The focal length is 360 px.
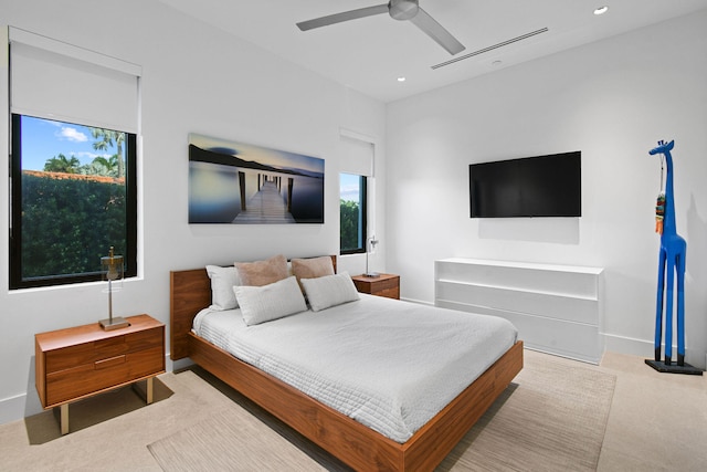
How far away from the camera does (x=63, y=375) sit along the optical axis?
213cm

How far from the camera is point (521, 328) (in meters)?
3.72

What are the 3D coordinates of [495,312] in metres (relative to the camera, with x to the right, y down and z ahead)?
(1.55, 0.83, 3.92)

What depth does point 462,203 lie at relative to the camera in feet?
15.2

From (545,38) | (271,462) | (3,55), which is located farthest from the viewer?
(545,38)

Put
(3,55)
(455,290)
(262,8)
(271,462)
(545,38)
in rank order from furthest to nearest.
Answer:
(455,290), (545,38), (262,8), (3,55), (271,462)

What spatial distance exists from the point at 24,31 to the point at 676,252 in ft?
16.6

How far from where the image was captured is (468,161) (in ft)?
15.0

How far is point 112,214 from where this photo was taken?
9.29 ft

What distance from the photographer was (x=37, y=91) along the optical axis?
2.39 metres

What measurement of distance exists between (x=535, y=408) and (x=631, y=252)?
200cm

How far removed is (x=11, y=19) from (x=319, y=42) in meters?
2.29

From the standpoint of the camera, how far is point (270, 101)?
377 cm

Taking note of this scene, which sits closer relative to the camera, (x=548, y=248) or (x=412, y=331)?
(x=412, y=331)

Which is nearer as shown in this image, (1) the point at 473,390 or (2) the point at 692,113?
(1) the point at 473,390

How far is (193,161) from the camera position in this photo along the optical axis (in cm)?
315

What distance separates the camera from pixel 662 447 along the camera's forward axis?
6.68 ft

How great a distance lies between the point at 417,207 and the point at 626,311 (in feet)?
8.57

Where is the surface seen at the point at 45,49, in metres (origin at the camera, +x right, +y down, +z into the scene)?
(-2.06, -1.25, 2.41)

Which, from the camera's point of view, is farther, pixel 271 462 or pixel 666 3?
pixel 666 3

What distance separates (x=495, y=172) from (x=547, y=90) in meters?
1.00

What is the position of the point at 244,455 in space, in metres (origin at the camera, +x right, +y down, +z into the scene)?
(-0.59, 1.20, 1.96)

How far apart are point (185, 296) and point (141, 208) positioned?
2.63 ft
